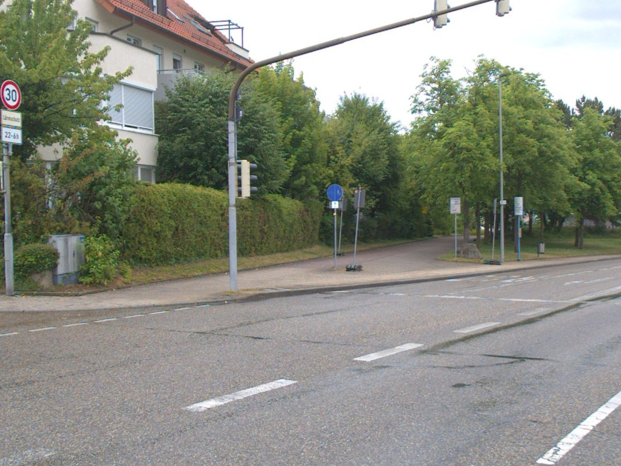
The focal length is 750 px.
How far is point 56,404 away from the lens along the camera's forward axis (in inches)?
271

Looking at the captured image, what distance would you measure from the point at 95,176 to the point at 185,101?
1095cm

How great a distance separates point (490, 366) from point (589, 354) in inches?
68.8

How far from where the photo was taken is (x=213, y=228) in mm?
25613

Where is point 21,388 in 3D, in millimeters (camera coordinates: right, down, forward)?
(-2971, 1523, 7775)

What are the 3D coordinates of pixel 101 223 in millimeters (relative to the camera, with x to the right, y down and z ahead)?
(-5075, -220, 18345)

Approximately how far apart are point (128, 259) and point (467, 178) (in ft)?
64.7

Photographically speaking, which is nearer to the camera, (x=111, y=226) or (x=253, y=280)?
(x=111, y=226)

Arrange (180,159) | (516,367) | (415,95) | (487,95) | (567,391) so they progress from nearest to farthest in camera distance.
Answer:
(567,391) → (516,367) → (180,159) → (487,95) → (415,95)

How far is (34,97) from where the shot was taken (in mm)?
18056

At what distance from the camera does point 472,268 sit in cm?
3143

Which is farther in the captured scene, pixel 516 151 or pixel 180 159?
pixel 516 151

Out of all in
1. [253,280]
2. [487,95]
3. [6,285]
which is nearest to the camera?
[6,285]

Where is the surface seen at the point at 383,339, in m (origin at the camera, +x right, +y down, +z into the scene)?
(1.05, 1.46, 10.76)

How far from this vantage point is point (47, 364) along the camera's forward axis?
9079 millimetres

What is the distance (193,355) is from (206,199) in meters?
15.6

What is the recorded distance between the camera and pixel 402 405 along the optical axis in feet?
22.2

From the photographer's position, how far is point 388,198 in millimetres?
52783

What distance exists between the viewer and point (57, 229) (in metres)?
17.7

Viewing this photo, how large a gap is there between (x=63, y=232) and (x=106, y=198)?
1.53 m

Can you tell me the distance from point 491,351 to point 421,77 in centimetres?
3024

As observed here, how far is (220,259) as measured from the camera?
87.1 ft

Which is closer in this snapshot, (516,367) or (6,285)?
(516,367)
